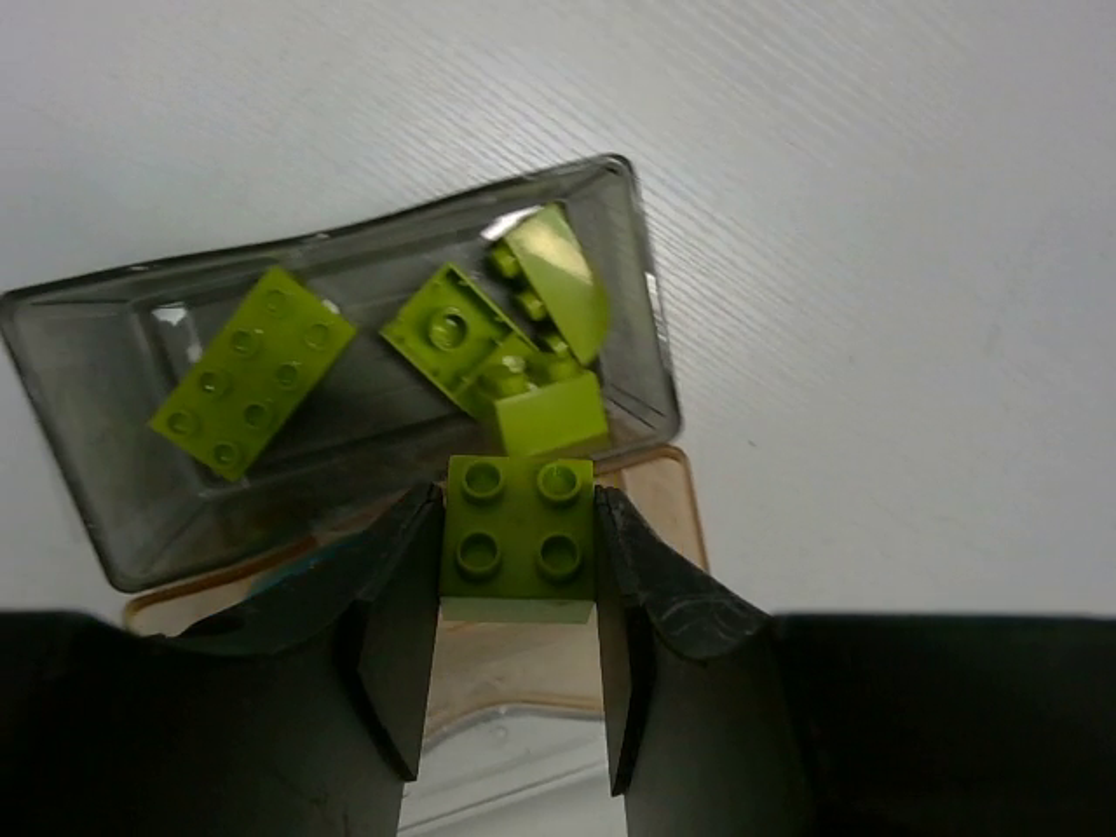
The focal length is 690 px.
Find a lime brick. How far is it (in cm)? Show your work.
Pixel: (281, 340)
Endpoints: (192, 455), (315, 296)
Apparent size = √((315 - 192)² + (455 - 296)²) = 201 px
Real size ≈ 6.2 cm
Depth = focal length × real size / apparent size = 690 × 6.2 / 201 = 21.3 cm
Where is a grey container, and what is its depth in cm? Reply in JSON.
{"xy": [102, 344], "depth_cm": 19.4}
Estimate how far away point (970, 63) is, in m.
0.254
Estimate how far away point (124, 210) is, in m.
0.215
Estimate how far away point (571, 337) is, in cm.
21.3
